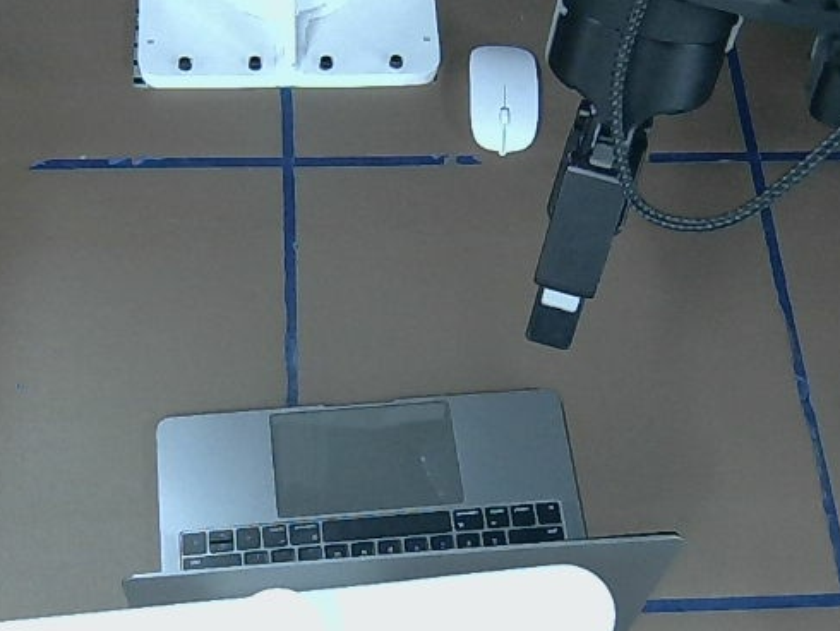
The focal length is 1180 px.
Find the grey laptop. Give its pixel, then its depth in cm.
(261, 501), 86.0 cm
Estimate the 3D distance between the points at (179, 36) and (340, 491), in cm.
44.9
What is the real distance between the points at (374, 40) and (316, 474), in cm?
41.9
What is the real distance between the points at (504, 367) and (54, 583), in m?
0.375
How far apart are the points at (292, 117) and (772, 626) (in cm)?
57.1
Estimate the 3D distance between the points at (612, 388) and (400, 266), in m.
0.198
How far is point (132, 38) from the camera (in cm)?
103.3
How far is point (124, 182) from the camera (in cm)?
98.0
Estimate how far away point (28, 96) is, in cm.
101.4
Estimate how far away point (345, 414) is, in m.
0.896
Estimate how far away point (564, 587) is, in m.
0.485
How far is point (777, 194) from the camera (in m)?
1.012
